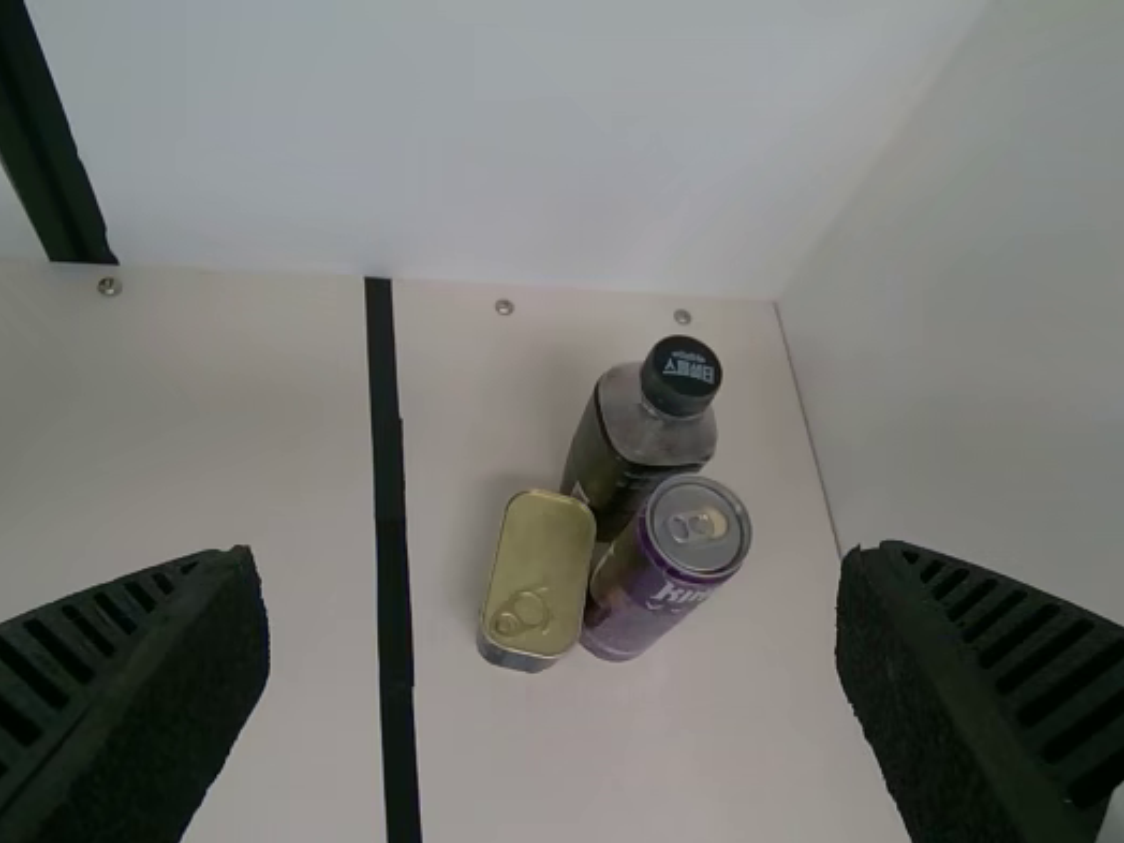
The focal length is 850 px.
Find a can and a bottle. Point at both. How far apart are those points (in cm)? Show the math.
Can: at (685, 541), depth ~ 40.1 cm
Bottle: at (646, 430), depth ~ 44.7 cm
Difference across the image ~ 6.0 cm
Depth difference = 44.7 - 40.1 = 4.6 cm
Straight-line distance = sqrt(difference across the image**2 + depth difference**2) = sqrt(6.0**2 + 4.6**2) = 7.6 cm
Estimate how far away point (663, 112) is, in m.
0.505
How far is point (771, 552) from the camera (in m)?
0.593
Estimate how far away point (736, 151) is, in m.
0.542
